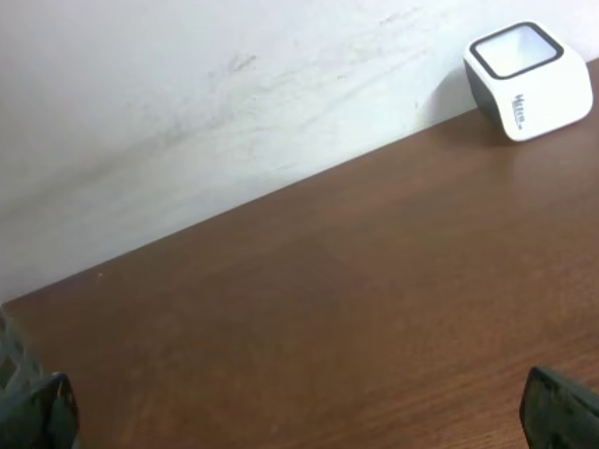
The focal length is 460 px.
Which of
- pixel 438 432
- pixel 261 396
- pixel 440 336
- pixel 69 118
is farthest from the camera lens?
pixel 69 118

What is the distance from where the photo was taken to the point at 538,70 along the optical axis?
45.9cm

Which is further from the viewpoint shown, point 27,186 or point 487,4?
point 27,186

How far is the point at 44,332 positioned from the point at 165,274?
7.02 inches

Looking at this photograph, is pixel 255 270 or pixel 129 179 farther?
pixel 129 179

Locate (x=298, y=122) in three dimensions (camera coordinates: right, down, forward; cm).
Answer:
(-0.1, -13.6, 61.0)

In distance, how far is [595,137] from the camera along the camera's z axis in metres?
0.435

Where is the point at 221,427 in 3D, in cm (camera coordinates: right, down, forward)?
(-5.7, 14.8, 32.8)

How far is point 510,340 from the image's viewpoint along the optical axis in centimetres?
28.9

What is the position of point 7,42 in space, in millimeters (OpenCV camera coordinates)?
(-351, -219, 549)

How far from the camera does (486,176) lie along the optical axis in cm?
45.6

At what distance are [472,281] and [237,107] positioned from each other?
0.385m

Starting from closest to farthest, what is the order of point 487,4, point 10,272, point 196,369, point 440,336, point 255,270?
point 440,336 → point 196,369 → point 255,270 → point 487,4 → point 10,272

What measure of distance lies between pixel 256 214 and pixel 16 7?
1.218 ft

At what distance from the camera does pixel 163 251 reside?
641mm

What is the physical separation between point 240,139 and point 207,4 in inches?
6.54

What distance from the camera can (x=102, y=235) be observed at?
26.83 inches

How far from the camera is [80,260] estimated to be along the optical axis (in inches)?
27.65

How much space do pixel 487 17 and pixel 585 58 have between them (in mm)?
147

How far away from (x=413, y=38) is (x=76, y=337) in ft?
1.792

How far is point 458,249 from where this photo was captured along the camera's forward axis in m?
0.383

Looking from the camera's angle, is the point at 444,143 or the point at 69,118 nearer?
the point at 444,143

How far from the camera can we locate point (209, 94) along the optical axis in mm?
588
